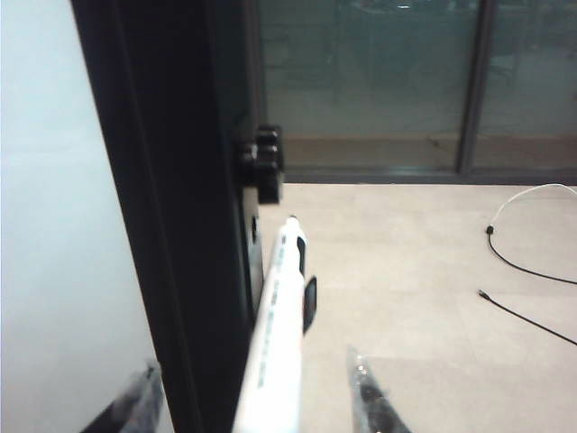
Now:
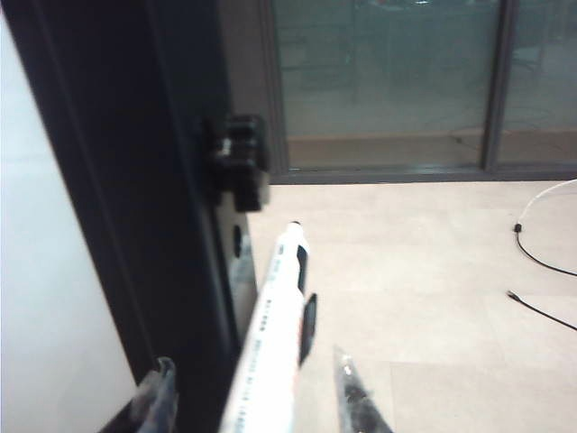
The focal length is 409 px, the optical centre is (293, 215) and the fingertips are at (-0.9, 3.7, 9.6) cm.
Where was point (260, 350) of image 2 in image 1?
[273, 320]
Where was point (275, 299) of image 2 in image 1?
[281, 280]
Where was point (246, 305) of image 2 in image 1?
[257, 285]
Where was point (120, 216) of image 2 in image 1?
[166, 204]
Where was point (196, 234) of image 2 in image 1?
[228, 221]
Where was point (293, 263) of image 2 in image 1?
[294, 251]
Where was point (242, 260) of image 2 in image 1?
[254, 247]
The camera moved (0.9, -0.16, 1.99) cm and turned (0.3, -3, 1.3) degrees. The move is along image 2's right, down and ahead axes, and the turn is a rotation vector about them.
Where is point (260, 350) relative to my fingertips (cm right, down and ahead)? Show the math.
In image 1: (273, 320)
Lens distortion: small
Without the rotation = (273, 320) rotated by (-0.3, 3, -1.3) degrees = (297, 322)
Shift in x = 297 - 260 = 37 px
Pixels from centre = 297 - 293 = 4 px
Depth = (focal length * move right - pixels from centre * move ahead) / shift = (409 * 0.9 - 4 * 1.99) / 37 = (368.1 - 7.96) / 37 = 360.14 / 37 = 9.7 cm
Right of the camera = (x - centre x) * depth / focal length = (260 - 293) * 9.7 / 409 = -0.8 cm
Down from the camera = (y - centre y) * depth / focal length = (350 - 215) * 9.7 / 409 = 3.2 cm
Offset = (right, down, depth) - fingertips = (-0.8, 3.2, 9.7) - (-0.9, 3.7, 9.6) = (0.1, -0.5, 0.1) cm
Would the fingertips close on that exact spot? yes
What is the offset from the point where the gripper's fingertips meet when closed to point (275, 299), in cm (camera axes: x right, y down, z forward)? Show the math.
In image 1: (281, 280)
Lens distortion: small
Without the rotation = (281, 280) rotated by (-0.3, 3, -1.3) degrees = (304, 282)
Shift in x = 304 - 275 = 29 px
Pixels from centre = 304 - 293 = 11 px
Depth = (focal length * move right - pixels from centre * move ahead) / shift = (409 * 0.9 - 11 * 1.99) / 29 = (368.1 - 21.89) / 29 = 346.21 / 29 = 11.9 cm
Right of the camera = (x - centre x) * depth / focal length = (275 - 293) * 11.9 / 409 = -0.5 cm
Down from the camera = (y - centre y) * depth / focal length = (299 - 215) * 11.9 / 409 = 2.4 cm
Offset = (right, down, depth) - fingertips = (-0.5, 2.4, 11.9) - (-0.9, 3.7, 9.6) = (0.4, -1.3, 2.3) cm
Would the fingertips close on that exact spot? no
